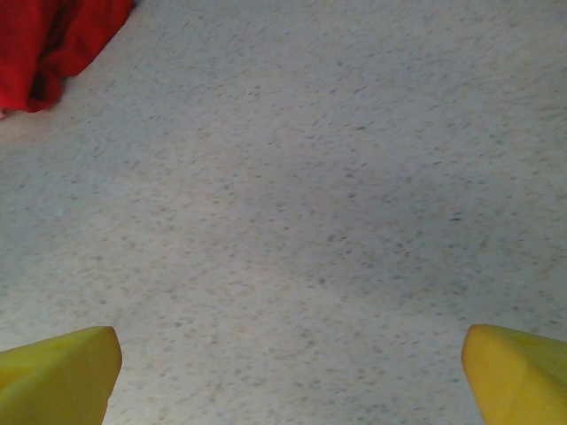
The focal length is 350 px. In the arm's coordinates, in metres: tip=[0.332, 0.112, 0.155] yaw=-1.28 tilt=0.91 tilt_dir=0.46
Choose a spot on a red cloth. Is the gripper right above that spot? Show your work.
Red cloth: pixel (51, 39)
Spot straight below the gripper: (335, 361)
Offset right in the image ≈ -0.278 m
Offset up in the image ≈ 0.318 m
Image right, in the arm's axes = (cos(yaw), sin(yaw)) = (cos(-1.28), sin(-1.28)) = (0.287, -0.958)
Image up, in the arm's axes = (-sin(yaw), cos(yaw)) = (0.958, 0.287)
Move = offset right × image right + offset up × image up = -0.278 × (0.287, -0.958) + 0.318 × (0.958, 0.287) = (0.225, 0.358) m
Target = tip + move = (0.332, 0.112) + (0.225, 0.358) = (0.557, 0.470) m
Distance to move = √(0.225² + 0.358²) = 0.423 m
Lined up (within 0.02 m)? 0.423 ≥ 0.02, so no
